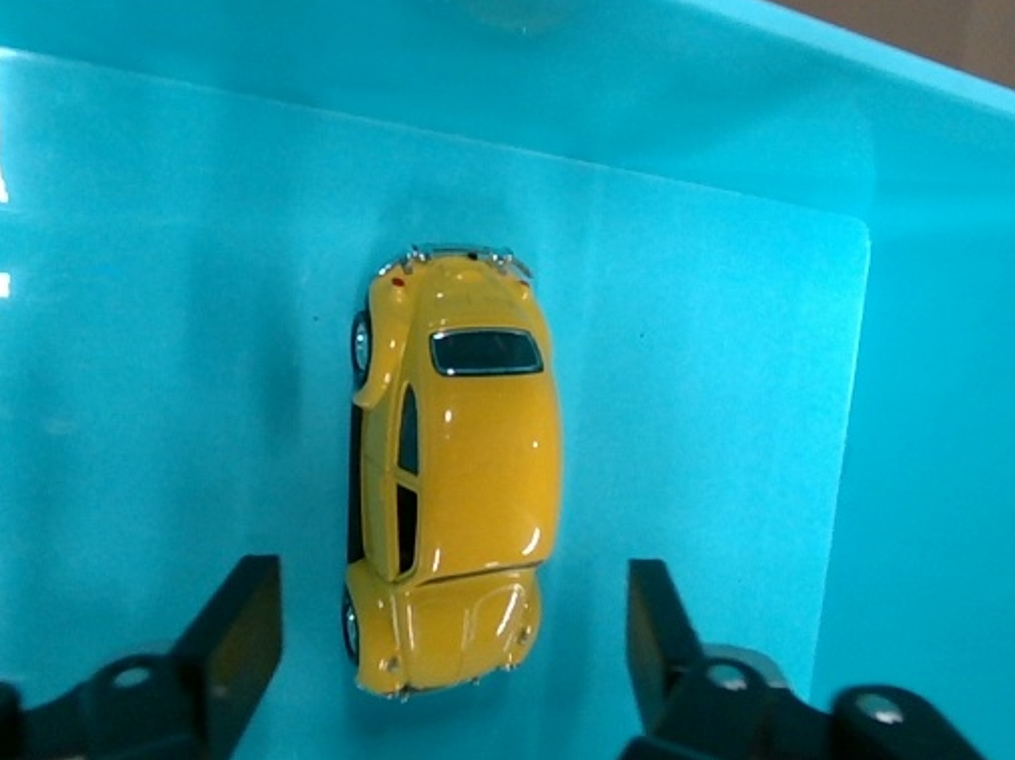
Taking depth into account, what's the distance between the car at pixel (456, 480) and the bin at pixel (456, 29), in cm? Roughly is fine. 9 cm.
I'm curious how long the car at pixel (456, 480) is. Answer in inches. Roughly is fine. 4 in.
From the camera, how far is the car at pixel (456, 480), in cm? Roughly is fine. 17 cm.
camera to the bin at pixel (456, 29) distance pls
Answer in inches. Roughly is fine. 5 in.
